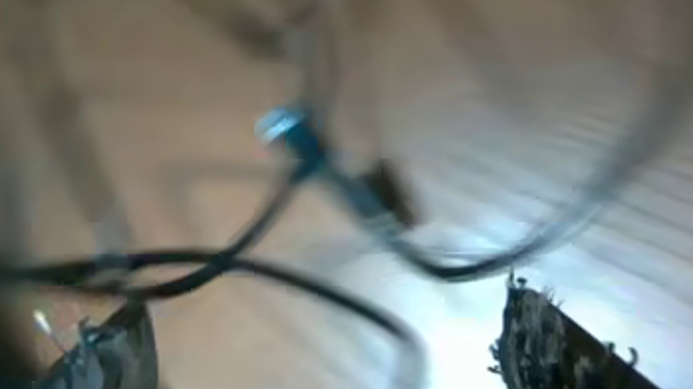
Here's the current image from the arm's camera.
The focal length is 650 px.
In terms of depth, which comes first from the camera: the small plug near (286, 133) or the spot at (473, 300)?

Closer: the spot at (473, 300)

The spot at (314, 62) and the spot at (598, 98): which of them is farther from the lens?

The spot at (314, 62) is the more distant one.

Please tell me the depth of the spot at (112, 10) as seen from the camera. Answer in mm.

Estimated at 337 millimeters.

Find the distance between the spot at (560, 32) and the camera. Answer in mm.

The depth is 215 millimeters.

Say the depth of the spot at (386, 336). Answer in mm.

Its depth is about 264 millimeters.

